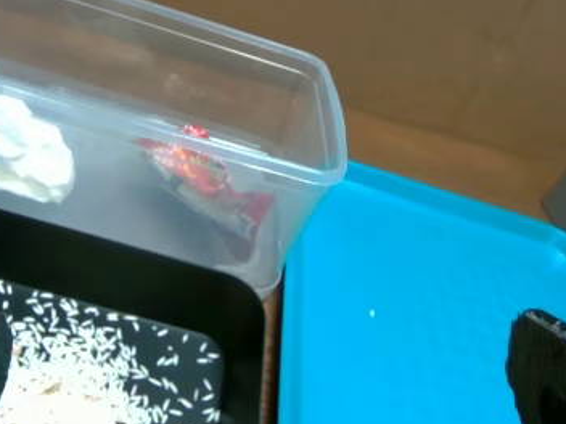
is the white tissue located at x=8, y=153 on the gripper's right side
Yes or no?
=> no
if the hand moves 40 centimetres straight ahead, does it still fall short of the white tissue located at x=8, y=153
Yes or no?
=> no
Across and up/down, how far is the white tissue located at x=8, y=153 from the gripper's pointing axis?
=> left 13.4 centimetres and down 5.2 centimetres
